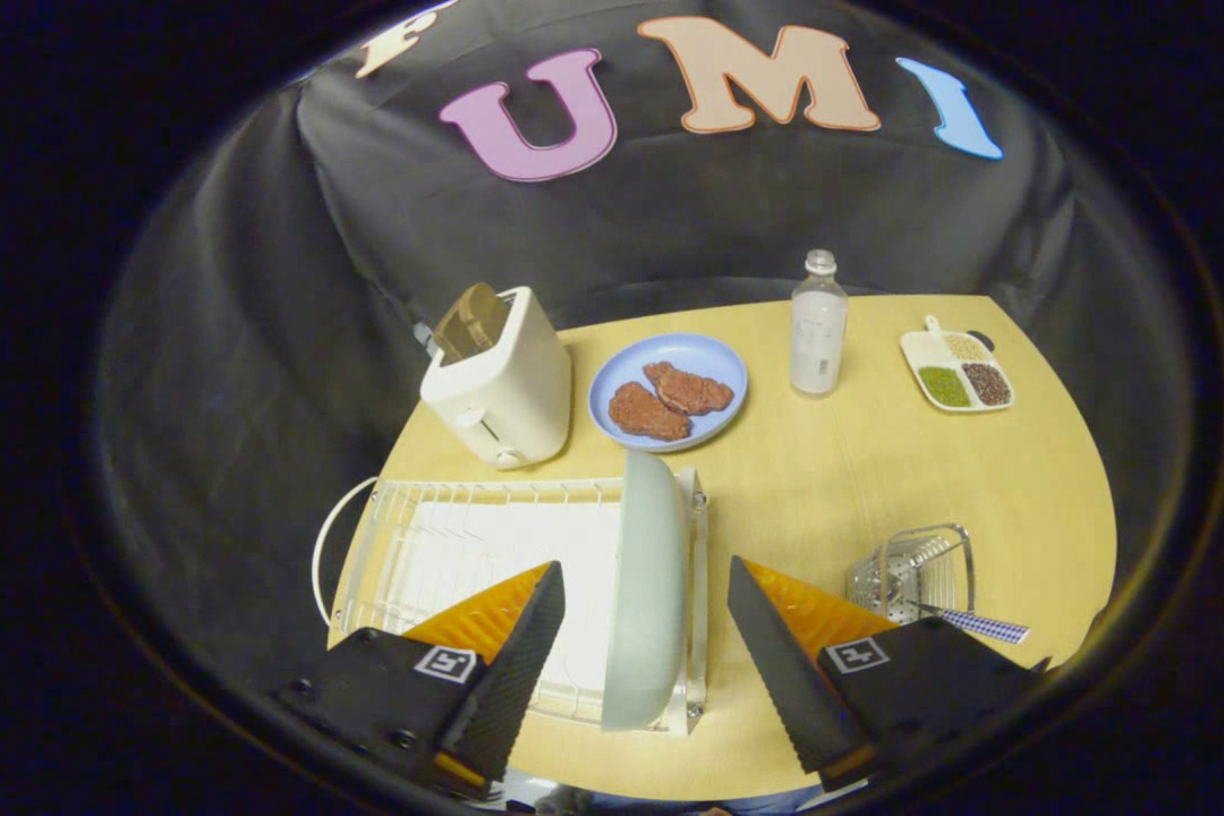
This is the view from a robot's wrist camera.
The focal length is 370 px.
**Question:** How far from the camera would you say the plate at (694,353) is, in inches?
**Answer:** It's about 20.2 inches away.

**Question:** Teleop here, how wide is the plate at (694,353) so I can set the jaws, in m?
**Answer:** 0.206 metres

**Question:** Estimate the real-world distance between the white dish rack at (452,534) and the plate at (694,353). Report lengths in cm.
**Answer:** My estimate is 43.2 centimetres.

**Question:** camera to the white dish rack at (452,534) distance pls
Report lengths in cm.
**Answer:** I'd say 40.6 centimetres.

